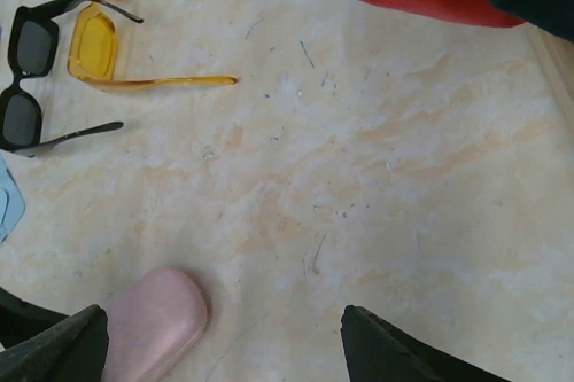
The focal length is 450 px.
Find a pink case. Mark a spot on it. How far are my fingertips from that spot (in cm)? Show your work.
Where the fingertips would meet: at (227, 313), depth: about 14.9 cm
Pink case: at (158, 318), depth: about 31.4 cm
Forward = object depth - fingertip depth = 31.4 - 14.9 = 16.5 cm
Right of the fingertips: about -5.2 cm
Down from the fingertips: about 2.6 cm
Total distance = sqrt(forward^2 + right^2 + down^2) = sqrt(16.5^2 + (-5.2)^2 + 2.6^2) = 17.5 cm
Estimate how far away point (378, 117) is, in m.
0.28
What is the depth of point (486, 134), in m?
0.25
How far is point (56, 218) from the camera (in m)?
0.44
